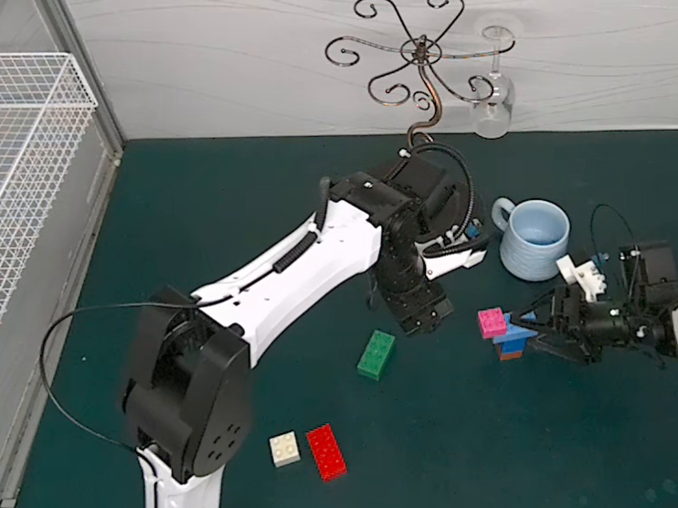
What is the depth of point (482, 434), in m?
0.881
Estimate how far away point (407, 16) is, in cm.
94.0
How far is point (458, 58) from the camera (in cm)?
89.2
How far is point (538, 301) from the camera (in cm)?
88.5
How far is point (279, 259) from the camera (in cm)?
56.1
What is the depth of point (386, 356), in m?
0.948
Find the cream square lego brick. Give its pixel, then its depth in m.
(285, 449), 0.858 m
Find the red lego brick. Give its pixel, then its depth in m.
(330, 460), 0.849 m
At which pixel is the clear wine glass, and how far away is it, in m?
(493, 108), 1.015 m
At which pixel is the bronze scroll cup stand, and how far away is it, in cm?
(423, 54), 90.4 cm
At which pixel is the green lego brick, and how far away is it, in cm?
(374, 362), 94.2 cm
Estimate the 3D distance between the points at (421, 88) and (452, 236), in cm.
25.9
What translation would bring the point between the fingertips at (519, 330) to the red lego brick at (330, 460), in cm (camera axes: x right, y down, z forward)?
-25.3, 15.0, -8.2
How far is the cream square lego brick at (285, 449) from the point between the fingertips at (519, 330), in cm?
34.9
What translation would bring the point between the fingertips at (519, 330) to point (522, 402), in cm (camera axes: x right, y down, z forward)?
0.3, 9.9, -0.5
